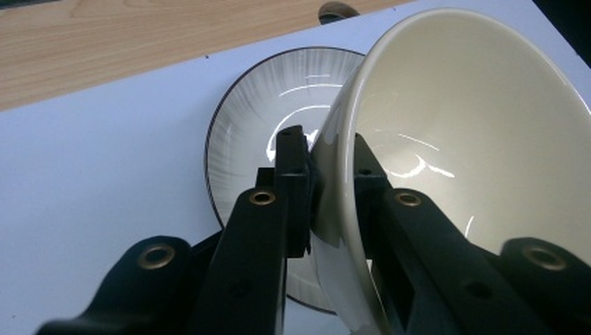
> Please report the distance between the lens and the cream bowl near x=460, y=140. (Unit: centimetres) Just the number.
13.4
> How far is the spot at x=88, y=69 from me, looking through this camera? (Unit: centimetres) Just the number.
22.8
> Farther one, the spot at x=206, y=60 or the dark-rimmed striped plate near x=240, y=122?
spot at x=206, y=60
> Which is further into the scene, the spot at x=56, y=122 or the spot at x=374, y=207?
spot at x=56, y=122
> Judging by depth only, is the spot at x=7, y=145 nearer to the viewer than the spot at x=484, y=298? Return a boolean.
False
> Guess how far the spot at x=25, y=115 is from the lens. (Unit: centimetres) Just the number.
19.0
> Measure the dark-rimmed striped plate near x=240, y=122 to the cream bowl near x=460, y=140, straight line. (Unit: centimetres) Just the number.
13.0
